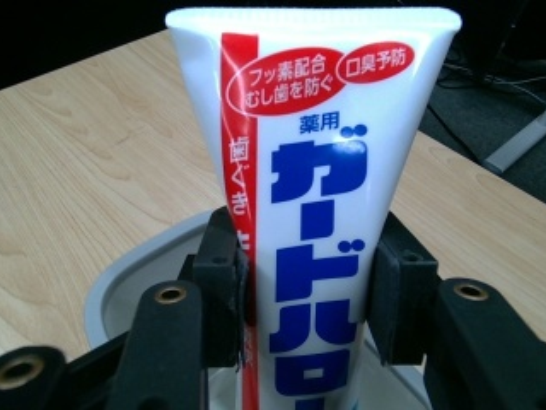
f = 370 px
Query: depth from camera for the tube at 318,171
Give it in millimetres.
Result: Its depth is about 71mm.
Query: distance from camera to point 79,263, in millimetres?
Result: About 266mm.
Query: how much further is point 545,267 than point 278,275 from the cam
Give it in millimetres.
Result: by 196mm
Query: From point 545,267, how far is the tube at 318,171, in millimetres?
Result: Best guess: 284mm.
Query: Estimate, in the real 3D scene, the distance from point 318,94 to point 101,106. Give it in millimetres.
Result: 373mm
